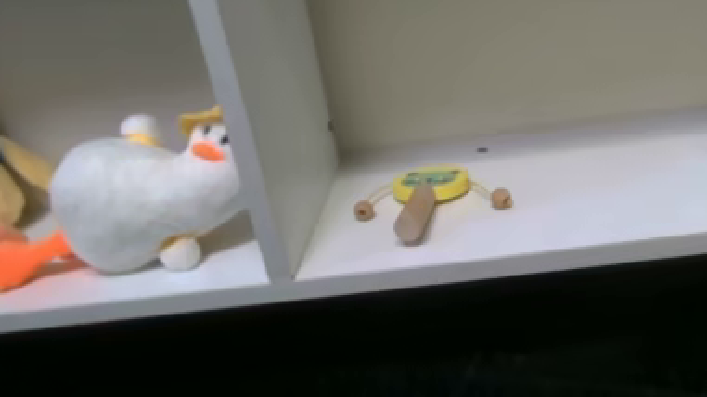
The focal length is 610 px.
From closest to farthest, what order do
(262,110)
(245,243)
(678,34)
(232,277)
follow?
(262,110)
(232,277)
(245,243)
(678,34)

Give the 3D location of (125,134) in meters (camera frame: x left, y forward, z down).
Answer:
(0.134, 0.387, -0.037)

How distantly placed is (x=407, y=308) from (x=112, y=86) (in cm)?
27.6

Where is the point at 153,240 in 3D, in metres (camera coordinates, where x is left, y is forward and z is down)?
(0.111, 0.358, 0.024)

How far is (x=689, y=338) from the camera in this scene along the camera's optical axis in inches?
13.59

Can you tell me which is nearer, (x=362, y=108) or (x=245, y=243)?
(x=245, y=243)

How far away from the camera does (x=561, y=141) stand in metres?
0.445

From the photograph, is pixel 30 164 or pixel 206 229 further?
pixel 30 164

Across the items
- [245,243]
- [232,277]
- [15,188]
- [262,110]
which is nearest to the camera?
[262,110]

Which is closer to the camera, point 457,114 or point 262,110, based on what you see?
point 262,110

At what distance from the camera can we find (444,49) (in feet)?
1.546

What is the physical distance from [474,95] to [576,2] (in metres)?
0.103

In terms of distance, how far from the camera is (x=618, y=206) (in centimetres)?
33.6

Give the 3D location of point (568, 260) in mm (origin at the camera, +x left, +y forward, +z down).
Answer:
(-114, 307, 33)

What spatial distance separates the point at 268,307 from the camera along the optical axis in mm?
471

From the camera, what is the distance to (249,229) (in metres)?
0.391

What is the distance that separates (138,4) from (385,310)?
0.917 feet

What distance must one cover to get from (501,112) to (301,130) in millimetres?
183

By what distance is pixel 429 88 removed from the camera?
0.484 meters

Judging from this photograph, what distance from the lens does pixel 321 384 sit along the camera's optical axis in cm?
38.3

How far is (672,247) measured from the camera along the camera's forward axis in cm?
29.8

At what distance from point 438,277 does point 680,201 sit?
5.83 inches

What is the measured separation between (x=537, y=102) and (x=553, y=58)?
0.037 meters
